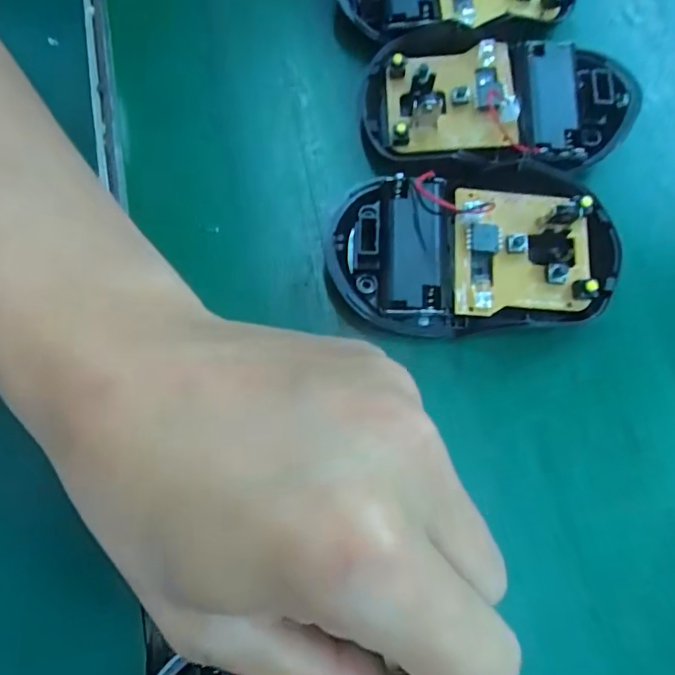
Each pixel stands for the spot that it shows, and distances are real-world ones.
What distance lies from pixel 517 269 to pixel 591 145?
60 mm

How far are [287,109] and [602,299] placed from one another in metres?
0.169

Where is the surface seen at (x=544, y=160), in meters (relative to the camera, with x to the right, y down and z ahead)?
(0.072, -0.062, 0.170)

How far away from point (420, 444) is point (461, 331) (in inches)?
3.05

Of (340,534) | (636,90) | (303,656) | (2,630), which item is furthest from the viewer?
(636,90)

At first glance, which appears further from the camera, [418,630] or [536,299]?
[536,299]

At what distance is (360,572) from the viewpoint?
7.8 centimetres

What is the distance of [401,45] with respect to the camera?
0.611ft

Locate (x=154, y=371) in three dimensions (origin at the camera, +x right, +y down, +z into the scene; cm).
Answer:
(-4.0, 0.7, 10.6)

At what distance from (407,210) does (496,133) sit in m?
0.048

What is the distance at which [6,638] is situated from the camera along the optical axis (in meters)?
0.147

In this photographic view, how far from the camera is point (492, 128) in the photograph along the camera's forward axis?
0.178 metres

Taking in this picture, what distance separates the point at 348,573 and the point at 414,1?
0.201 metres

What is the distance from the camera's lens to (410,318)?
158 mm

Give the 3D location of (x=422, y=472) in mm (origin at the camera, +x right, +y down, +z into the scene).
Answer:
(16, 26, 94)

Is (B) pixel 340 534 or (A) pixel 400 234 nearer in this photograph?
(B) pixel 340 534

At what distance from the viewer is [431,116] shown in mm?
178

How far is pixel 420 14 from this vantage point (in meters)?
0.189

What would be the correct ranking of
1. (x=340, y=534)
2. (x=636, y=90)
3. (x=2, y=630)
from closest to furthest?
(x=340, y=534)
(x=2, y=630)
(x=636, y=90)

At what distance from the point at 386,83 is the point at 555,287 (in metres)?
0.101

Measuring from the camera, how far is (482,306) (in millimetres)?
158

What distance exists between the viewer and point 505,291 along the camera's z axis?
0.161m

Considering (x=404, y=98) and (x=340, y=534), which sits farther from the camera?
(x=404, y=98)
